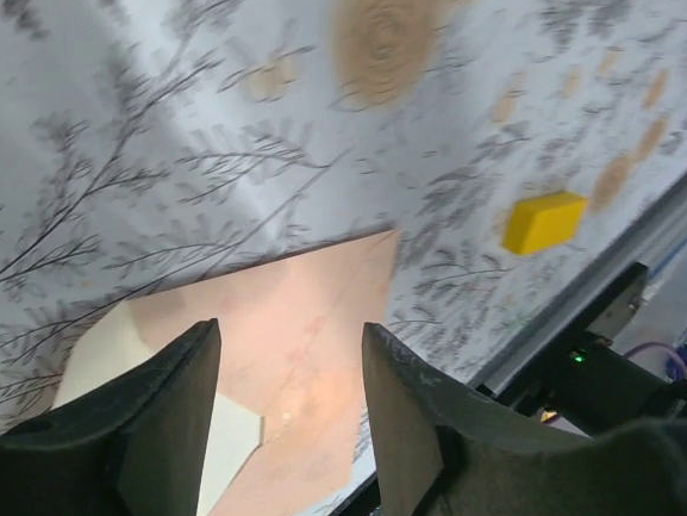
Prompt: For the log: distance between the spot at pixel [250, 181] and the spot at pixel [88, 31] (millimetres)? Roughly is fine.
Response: about 60 mm

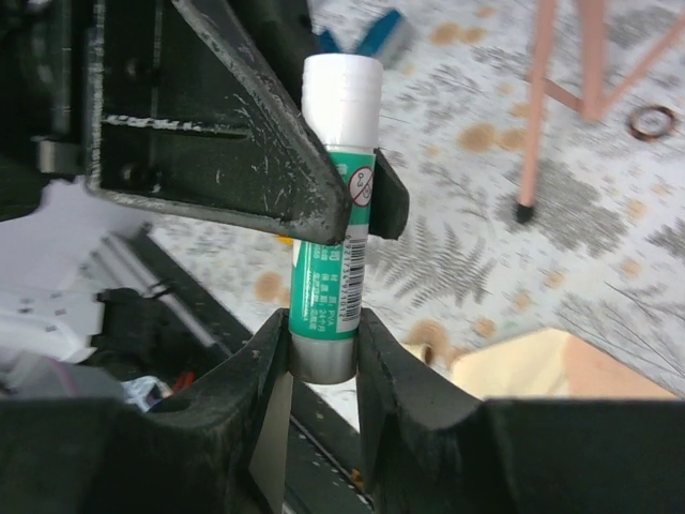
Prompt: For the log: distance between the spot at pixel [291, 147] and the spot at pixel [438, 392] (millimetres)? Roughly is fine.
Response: about 62 mm

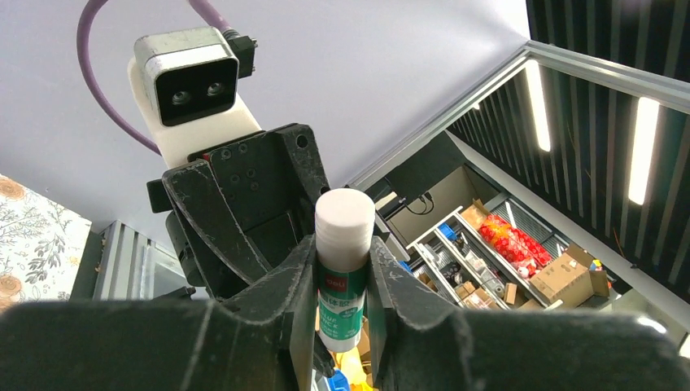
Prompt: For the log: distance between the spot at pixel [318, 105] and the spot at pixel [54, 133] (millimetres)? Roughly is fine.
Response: about 448 mm

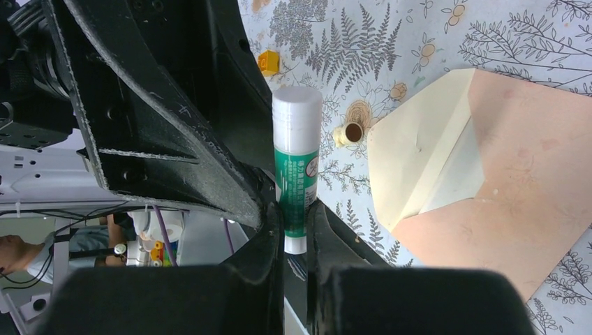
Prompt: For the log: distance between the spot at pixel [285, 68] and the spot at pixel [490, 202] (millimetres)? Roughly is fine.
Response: about 346 mm

